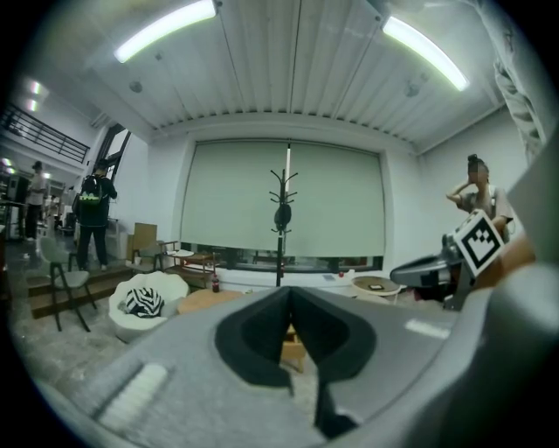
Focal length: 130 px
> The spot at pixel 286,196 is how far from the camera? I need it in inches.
I'd say 57.4 inches.
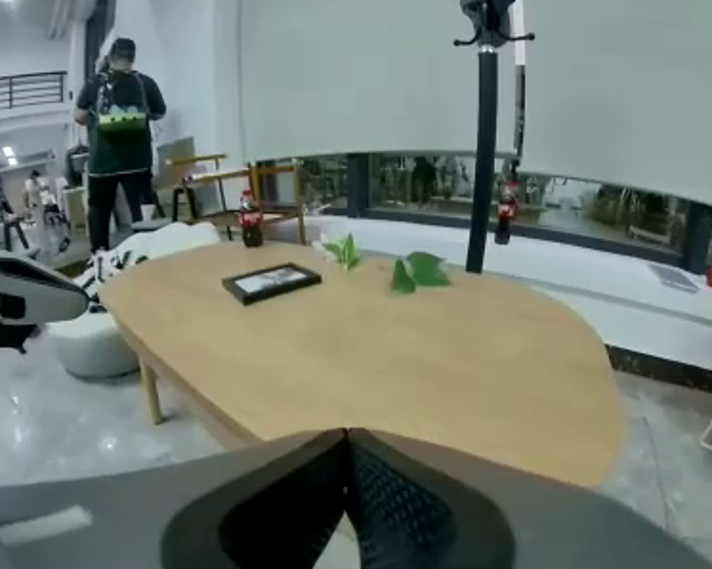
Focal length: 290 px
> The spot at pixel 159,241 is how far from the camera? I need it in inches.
I'd say 48.3 inches.
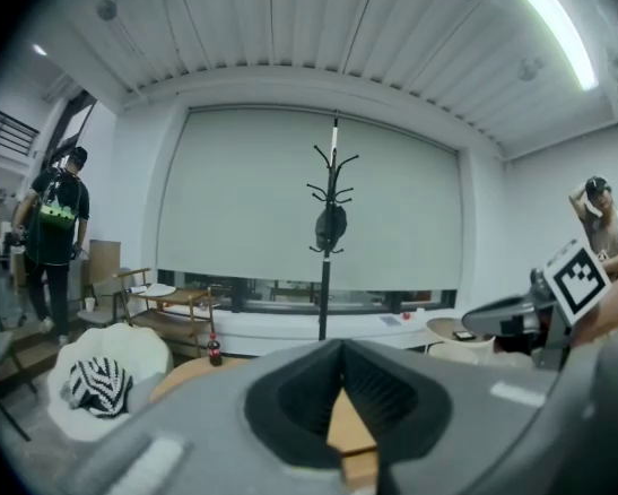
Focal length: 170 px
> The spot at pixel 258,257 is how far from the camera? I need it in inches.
I'd say 57.6 inches.
